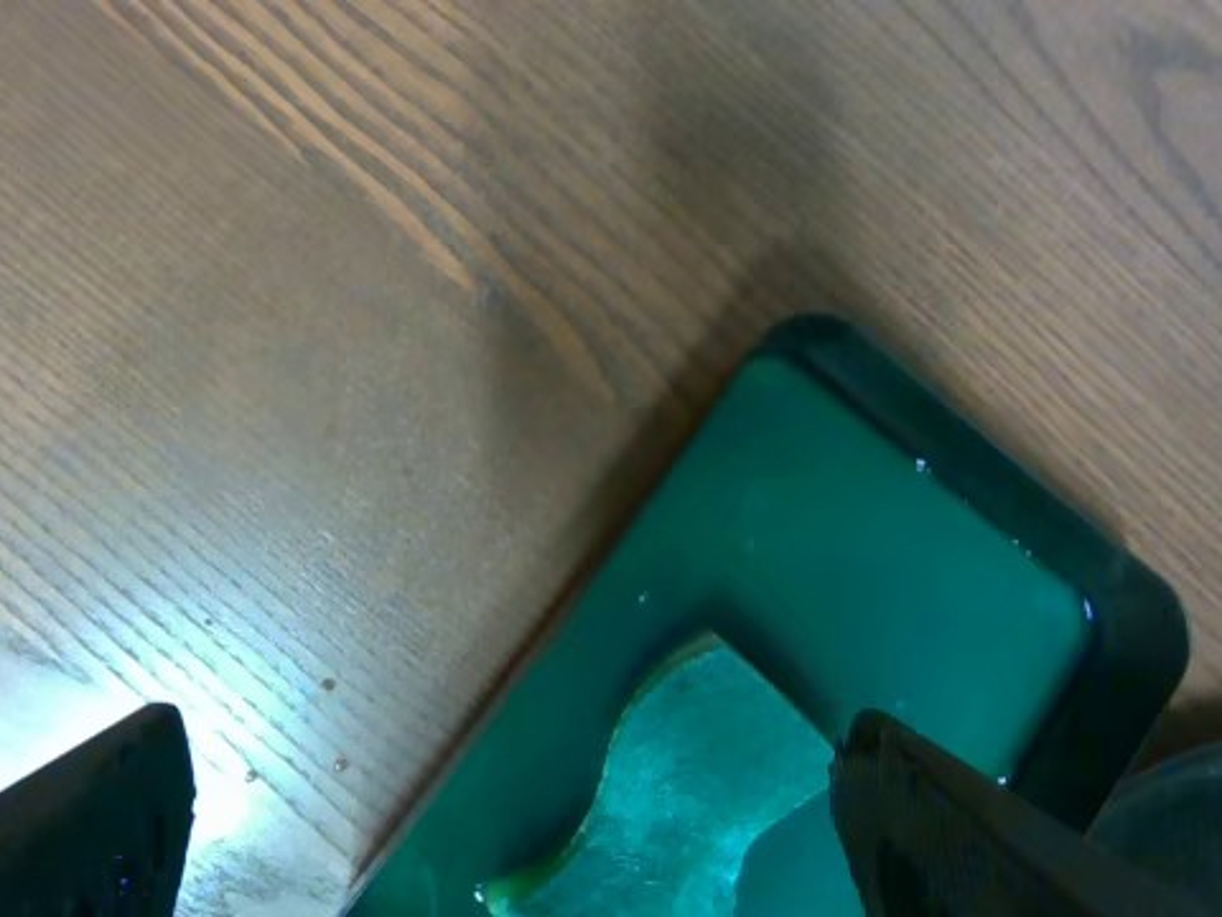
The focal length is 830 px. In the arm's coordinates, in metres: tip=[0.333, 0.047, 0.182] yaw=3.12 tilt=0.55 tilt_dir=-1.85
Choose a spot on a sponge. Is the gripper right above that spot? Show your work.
Sponge: at (698, 780)
Going straight down, the gripper lands at: (424, 595)
Error right in the image ≈ 0.087 m
Error up in the image ≈ -0.056 m
Image right, in the arm's axes = (cos(yaw), sin(yaw)) = (cos(3.12), sin(3.12)) = (-1.000, 0.022)
Image up, in the arm's axes = (-sin(yaw), cos(yaw)) = (-0.022, -1.000)
Move = error right · image right + error up · image up = 0.087 · (-1.000, 0.022) + (-0.056) · (-0.022, -1.000) = (-0.086, 0.058) m
New position = tip + move = (0.333, 0.047) + (-0.086, 0.058) = (0.247, 0.105) m
Distance to move = √((-0.086)² + 0.058²) = 0.104 m
Lined up (within 0.02 m)? 0.104 ≥ 0.02, so no
